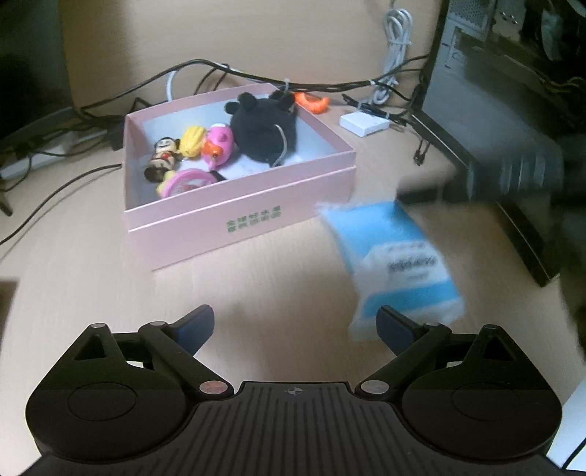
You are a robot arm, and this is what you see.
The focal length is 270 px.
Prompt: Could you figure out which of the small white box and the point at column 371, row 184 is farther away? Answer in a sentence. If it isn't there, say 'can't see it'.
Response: As for the small white box and the point at column 371, row 184, the farther away is the small white box.

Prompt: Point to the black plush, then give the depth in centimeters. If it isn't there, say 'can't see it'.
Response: column 264, row 128, 26.3 cm

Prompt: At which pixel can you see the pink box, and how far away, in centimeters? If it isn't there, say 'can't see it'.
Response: column 256, row 216, 21.9 cm

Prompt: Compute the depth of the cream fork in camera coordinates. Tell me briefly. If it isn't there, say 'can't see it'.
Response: can't see it

